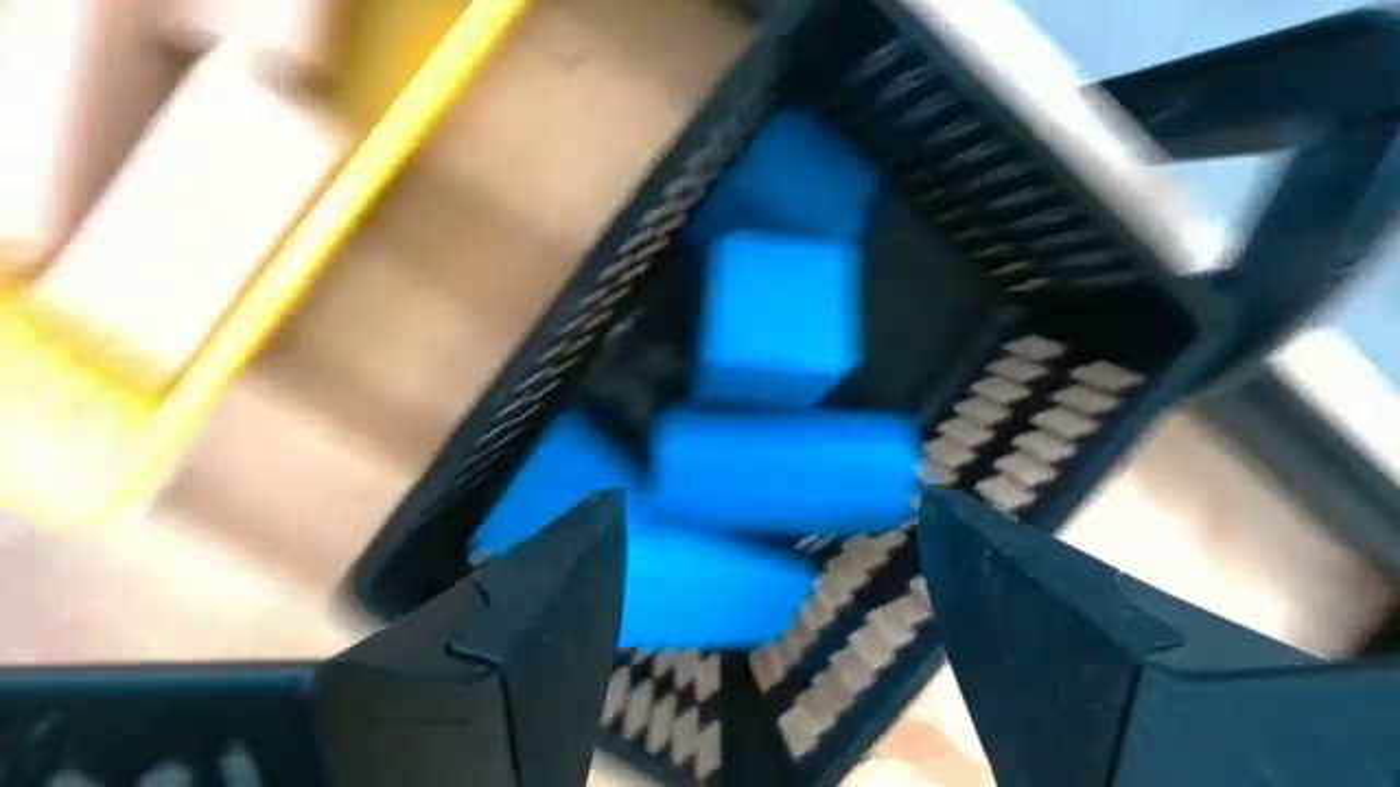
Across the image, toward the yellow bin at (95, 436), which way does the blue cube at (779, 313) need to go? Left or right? left
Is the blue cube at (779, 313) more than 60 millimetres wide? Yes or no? no
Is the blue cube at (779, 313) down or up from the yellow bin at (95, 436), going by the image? up
